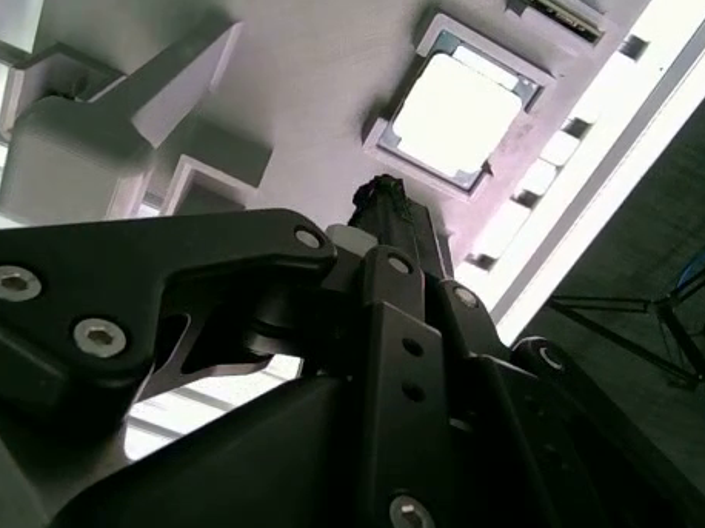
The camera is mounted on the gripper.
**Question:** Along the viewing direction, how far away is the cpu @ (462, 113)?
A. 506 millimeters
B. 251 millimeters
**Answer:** B

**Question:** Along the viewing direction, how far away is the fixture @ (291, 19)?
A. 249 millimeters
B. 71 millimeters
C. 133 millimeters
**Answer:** A

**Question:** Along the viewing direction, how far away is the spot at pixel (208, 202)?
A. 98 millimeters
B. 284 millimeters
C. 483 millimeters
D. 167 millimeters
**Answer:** B

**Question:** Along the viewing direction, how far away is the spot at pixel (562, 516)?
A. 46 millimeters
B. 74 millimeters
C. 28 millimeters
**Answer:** B

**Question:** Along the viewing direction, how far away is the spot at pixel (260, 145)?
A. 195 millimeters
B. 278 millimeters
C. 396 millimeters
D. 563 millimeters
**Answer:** B

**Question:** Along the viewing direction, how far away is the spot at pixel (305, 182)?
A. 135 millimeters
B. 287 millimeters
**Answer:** B

